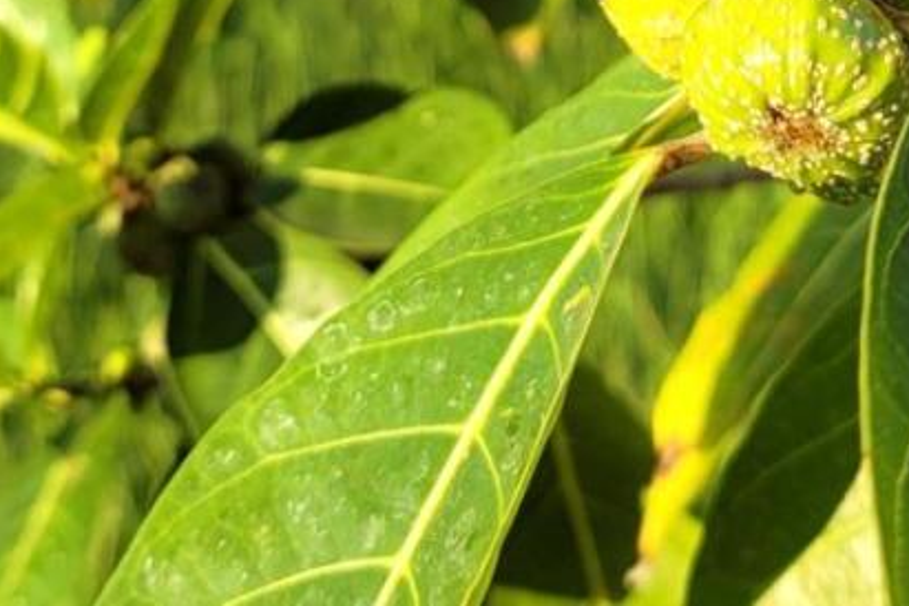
### Depth reading at the unripe fig at pixel 799,80?
around 0.246 m

